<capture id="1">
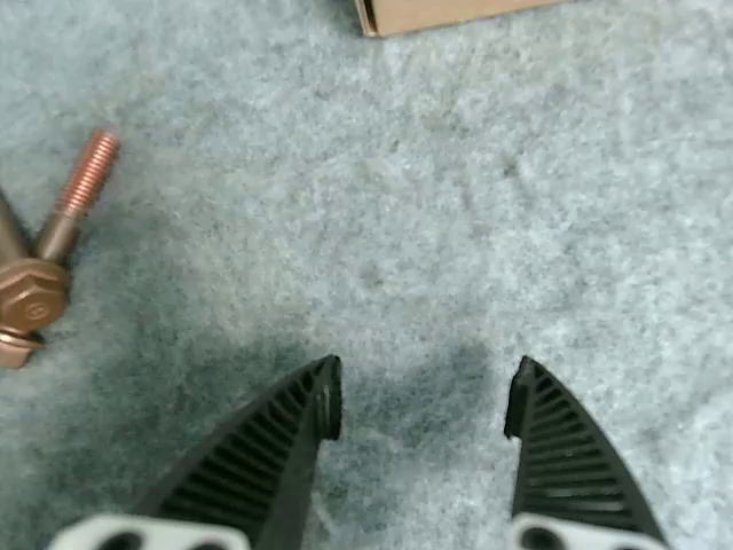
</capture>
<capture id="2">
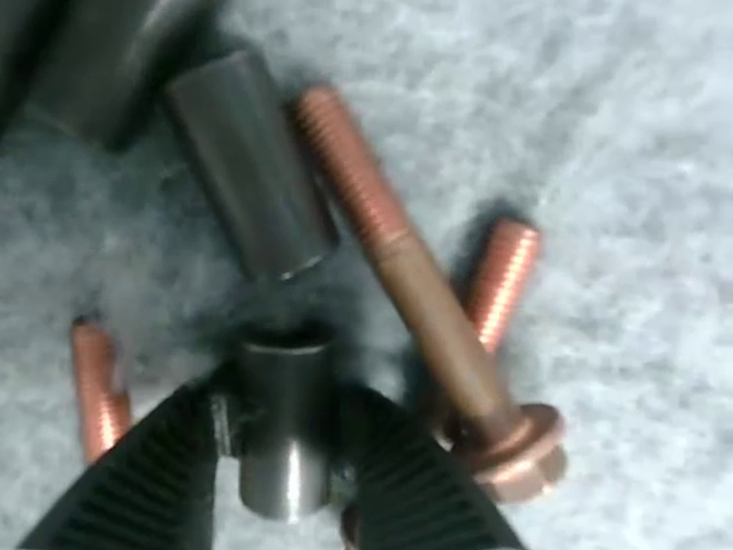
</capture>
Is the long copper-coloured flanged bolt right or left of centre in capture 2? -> right
